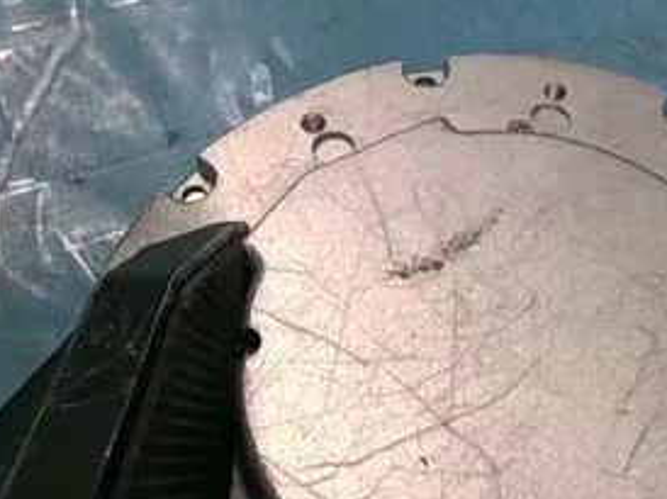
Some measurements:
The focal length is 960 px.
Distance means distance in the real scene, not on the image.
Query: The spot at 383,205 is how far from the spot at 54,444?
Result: 0.046 m
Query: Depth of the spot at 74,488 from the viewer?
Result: 0.067 m
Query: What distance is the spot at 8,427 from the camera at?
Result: 0.073 m
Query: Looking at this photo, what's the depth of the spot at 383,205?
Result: 0.104 m
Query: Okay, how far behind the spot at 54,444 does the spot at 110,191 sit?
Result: 0.083 m
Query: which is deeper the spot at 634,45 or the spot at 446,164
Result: the spot at 634,45
